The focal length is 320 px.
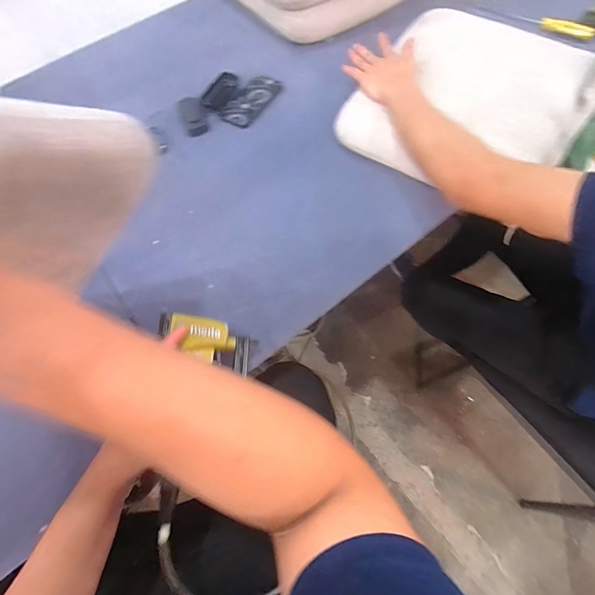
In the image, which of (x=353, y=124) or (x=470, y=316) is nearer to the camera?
(x=353, y=124)

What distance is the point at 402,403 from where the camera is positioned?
4.064 feet

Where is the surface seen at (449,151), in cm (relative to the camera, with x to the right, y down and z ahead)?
(22.0, -21.1, 46.6)

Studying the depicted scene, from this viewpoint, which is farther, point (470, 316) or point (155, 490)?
point (470, 316)

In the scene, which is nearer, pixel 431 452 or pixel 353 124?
pixel 353 124

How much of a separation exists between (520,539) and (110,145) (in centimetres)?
145.9

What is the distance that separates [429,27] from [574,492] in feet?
4.357

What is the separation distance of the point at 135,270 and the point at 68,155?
36.7cm

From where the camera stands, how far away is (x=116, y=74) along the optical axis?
806 mm

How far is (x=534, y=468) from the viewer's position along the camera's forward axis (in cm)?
106.0

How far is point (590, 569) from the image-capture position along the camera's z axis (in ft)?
3.541

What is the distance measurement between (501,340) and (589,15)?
83.8 centimetres

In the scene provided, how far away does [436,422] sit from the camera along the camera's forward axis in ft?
3.872

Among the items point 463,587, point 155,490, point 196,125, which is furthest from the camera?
point 463,587

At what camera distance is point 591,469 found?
0.706m

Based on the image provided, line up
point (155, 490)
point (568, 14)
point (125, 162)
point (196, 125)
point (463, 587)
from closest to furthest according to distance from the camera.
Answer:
point (125, 162) < point (155, 490) < point (196, 125) < point (568, 14) < point (463, 587)

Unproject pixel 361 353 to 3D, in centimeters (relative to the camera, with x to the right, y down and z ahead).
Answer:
(26.7, 23.3, 133.6)

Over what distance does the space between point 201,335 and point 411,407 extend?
3.392 ft

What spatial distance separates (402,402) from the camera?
1.239 m

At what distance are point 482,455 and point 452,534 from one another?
0.896 ft

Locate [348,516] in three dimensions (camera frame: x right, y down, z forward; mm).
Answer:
(34, 145, 213)

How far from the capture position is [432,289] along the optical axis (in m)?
1.071

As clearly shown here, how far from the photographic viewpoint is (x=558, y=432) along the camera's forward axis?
2.413 feet
